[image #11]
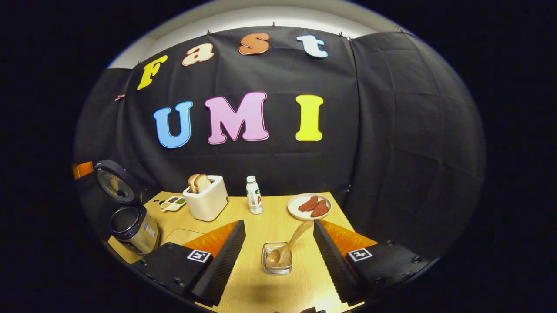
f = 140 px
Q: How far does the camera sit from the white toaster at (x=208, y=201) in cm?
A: That's 50.8 centimeters.
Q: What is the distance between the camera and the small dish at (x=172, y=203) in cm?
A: About 59.7 centimeters from the camera.
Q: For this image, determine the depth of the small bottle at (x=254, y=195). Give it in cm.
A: About 55.5 centimeters from the camera.
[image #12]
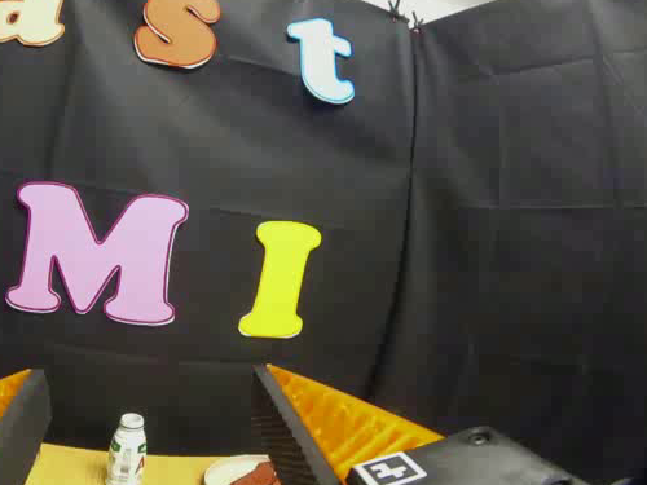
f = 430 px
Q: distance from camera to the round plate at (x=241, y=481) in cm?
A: 66.7 centimeters, roughly.
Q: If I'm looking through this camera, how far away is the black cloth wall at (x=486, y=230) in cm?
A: Approximately 106.3 centimeters.
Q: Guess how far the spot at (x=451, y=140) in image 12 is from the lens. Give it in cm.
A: I'd say 118.1 centimeters.
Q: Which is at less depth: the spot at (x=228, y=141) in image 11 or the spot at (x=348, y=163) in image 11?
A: That would be the spot at (x=228, y=141) in image 11.
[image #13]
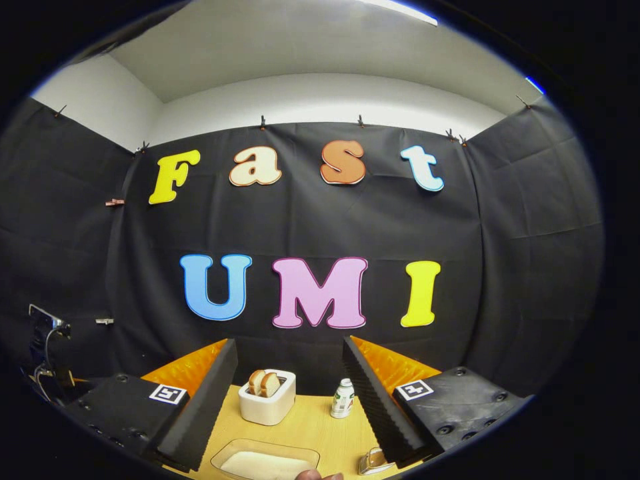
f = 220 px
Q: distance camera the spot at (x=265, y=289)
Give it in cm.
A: About 80.5 centimeters.
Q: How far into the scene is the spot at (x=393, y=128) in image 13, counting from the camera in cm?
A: Approximately 106.1 centimeters.
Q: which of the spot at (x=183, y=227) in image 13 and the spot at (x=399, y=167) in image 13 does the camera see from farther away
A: Probably the spot at (x=399, y=167) in image 13.
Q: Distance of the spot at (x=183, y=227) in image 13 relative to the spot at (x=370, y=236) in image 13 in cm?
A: approx 80.5 centimeters
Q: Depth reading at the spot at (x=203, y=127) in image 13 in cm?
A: Looks like 107.8 centimeters.
